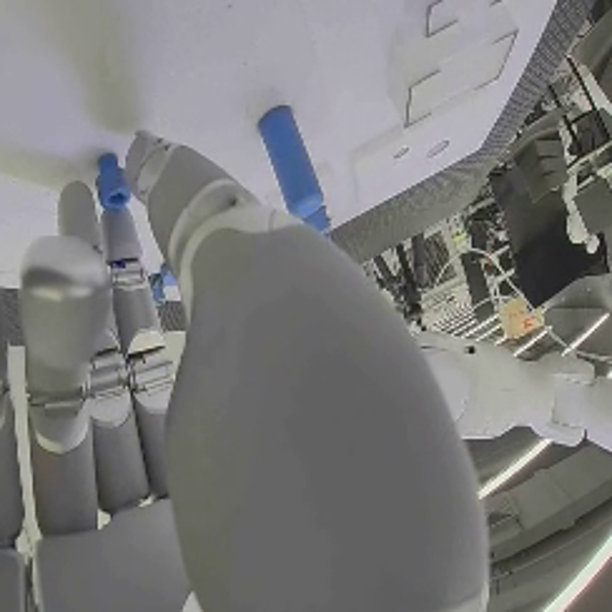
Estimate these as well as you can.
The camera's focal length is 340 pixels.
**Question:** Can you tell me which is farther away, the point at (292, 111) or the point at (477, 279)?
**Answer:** the point at (477, 279)

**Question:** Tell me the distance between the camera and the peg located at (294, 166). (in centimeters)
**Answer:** 13.4 centimetres

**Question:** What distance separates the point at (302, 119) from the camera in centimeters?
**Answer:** 16.5 centimetres

